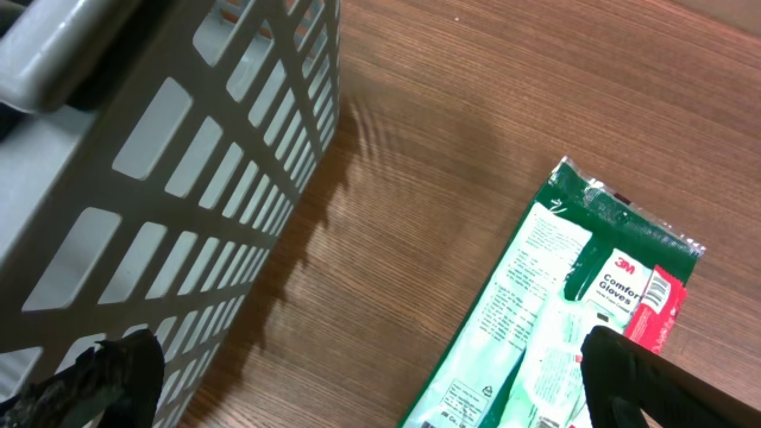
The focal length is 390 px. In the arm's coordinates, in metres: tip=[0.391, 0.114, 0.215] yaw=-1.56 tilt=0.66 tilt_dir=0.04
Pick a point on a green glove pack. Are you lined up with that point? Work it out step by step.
Green glove pack: pixel (587, 247)
Spot straight below the gripper: (386, 313)
Error right in the image ~ 0.166 m
Error up in the image ~ 0.055 m
Image right, in the arm's axes = (cos(yaw), sin(yaw)) = (cos(-1.56), sin(-1.56)) = (0.011, -1.000)
Image up, in the arm's axes = (-sin(yaw), cos(yaw)) = (1.000, 0.011)
Move = error right * image right + error up * image up = 0.166 * (0.011, -1.000) + 0.055 * (1.000, 0.011) = (0.057, -0.165) m
New position = tip + move = (0.391, 0.114) + (0.057, -0.165) = (0.448, -0.051) m
Length of the move = sqrt(0.057**2 + (-0.165)**2) = 0.175 m
Lined up (within 0.02 m)? 0.175 >= 0.02, so no
